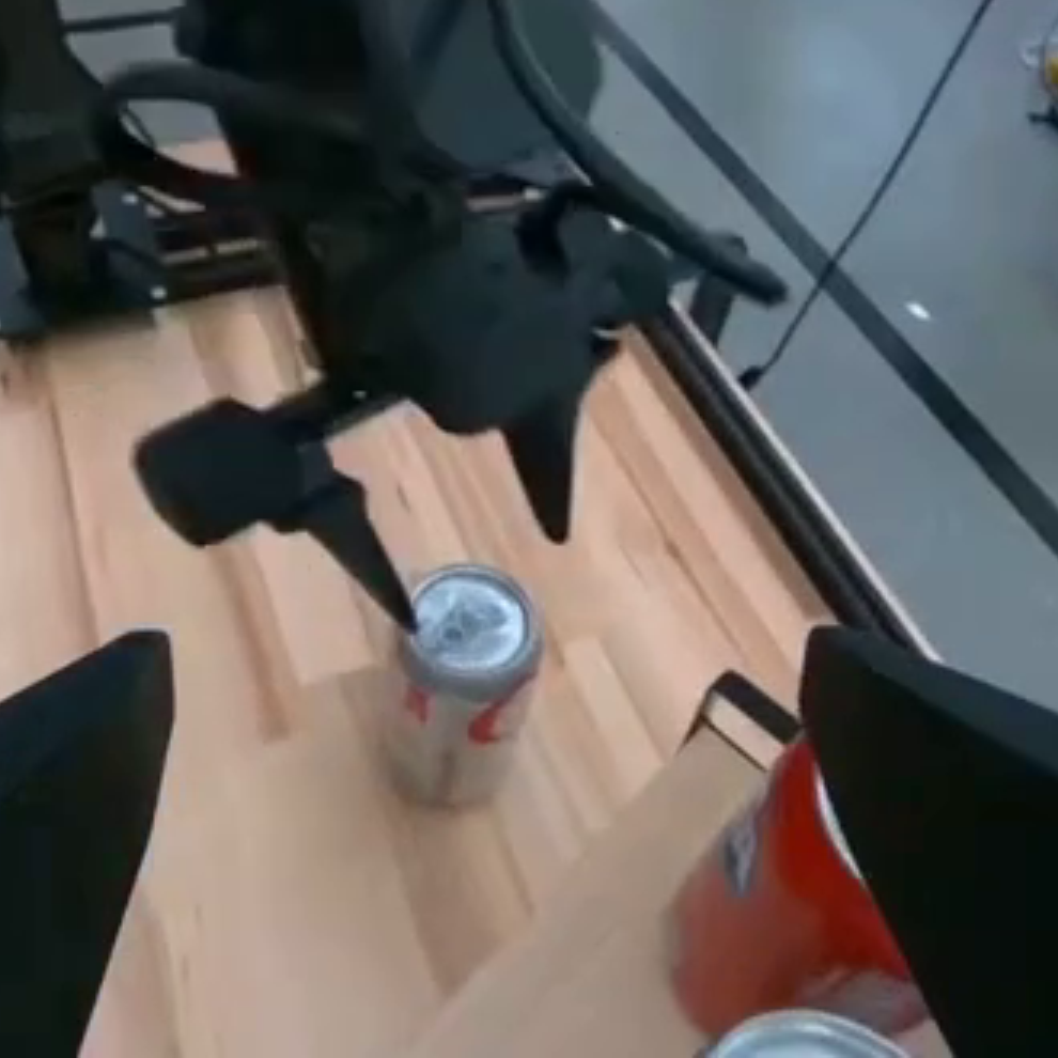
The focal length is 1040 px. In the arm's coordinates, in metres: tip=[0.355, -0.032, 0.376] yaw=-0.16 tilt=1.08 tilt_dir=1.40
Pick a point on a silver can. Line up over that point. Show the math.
Silver can: pixel (463, 674)
Where the gripper would land: below the image
Error right in the image ≈ 0.020 m
Error up in the image ≈ 0.157 m
Image right, in the arm's axes = (cos(yaw), sin(yaw)) = (cos(-0.16), sin(-0.16)) = (0.987, -0.159)
Image up, in the arm's axes = (-sin(yaw), cos(yaw)) = (0.159, 0.987)
Move = error right × image right + error up × image up = 0.020 × (0.987, -0.159) + 0.157 × (0.159, 0.987) = (0.045, 0.152) m
New position = tip + move = (0.355, -0.032) + (0.045, 0.152) = (0.400, 0.120) m
Distance to move = √(0.045² + 0.152²) = 0.159 m
Lined up before the move (within 0.02 m)? 0.159 ≥ 0.02, so no
